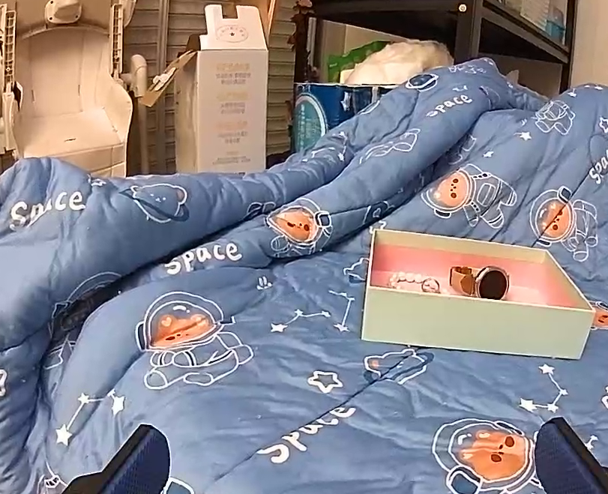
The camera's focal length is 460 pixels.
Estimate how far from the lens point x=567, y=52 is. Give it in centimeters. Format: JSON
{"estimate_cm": 124.2}
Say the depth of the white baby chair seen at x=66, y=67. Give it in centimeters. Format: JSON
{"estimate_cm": 120.9}
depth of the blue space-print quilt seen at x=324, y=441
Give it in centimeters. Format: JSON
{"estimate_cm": 24.8}
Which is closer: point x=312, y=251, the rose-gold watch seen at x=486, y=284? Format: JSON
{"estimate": "rose-gold watch seen at x=486, y=284"}
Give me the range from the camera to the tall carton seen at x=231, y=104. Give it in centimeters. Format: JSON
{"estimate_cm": 70.2}
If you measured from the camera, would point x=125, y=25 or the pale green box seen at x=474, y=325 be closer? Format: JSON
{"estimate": "pale green box seen at x=474, y=325"}
